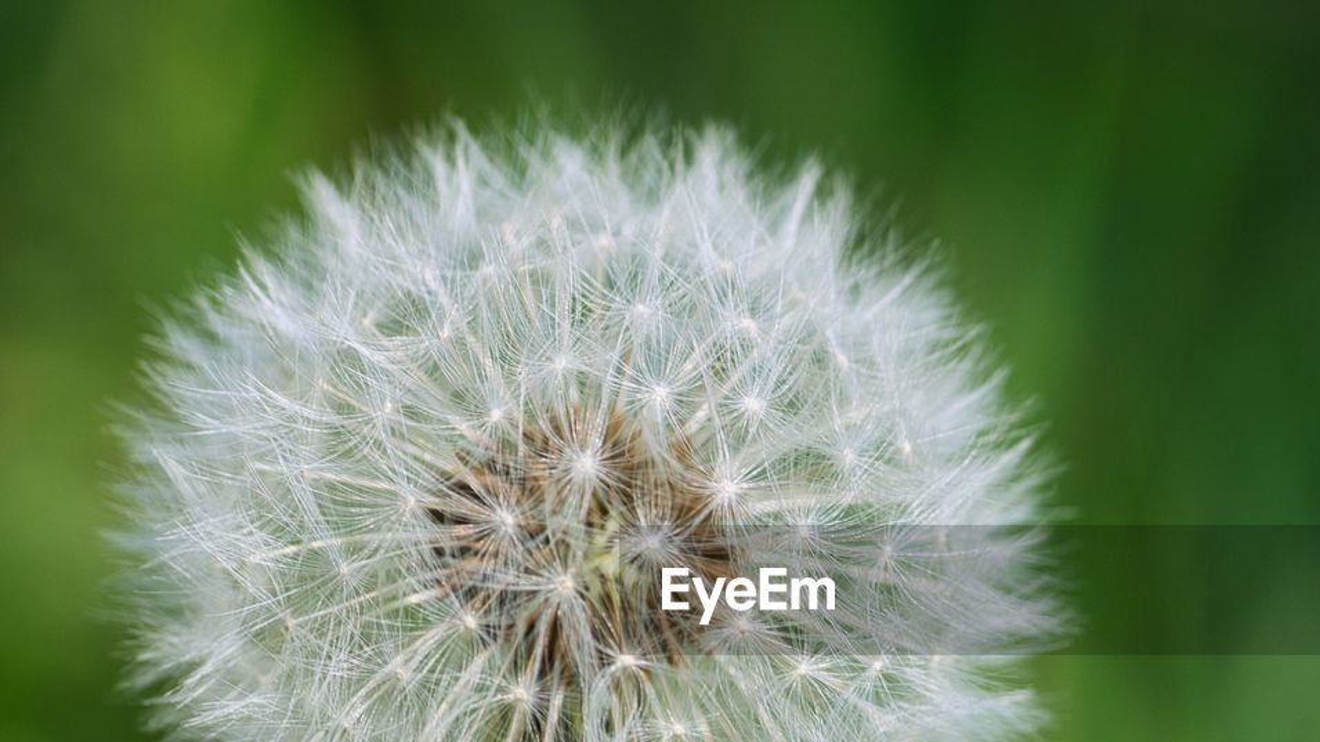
How far is the dandelion seed at (x=570, y=554) from where the picture was taken? Report lengths in centimeters. A rough figure will do. Write numbers in words. Answer: ten centimetres
3 centimetres of clearance, enough for the brown center of seed head at (x=575, y=546)? Answer: yes
